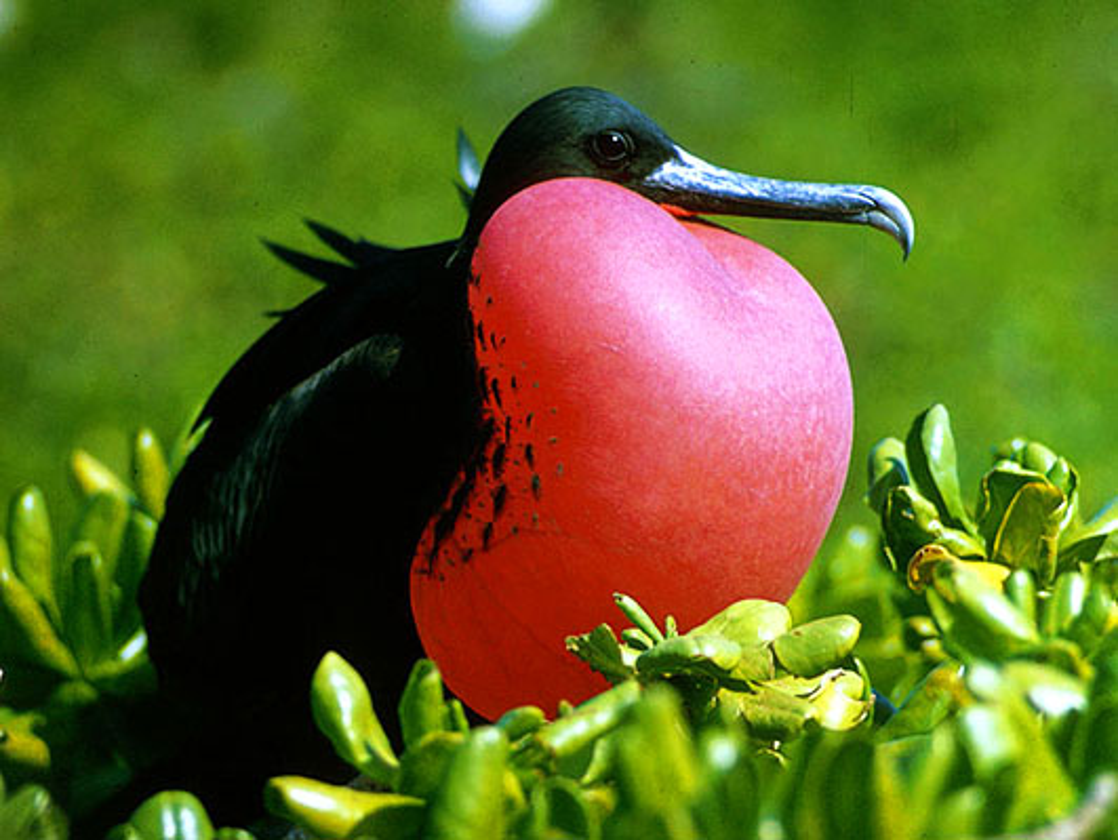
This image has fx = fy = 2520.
(1) Does the green leaf at pixel 657,758 measure less than 1 centimetre from side to side?
(A) Yes (B) No
Solution: B
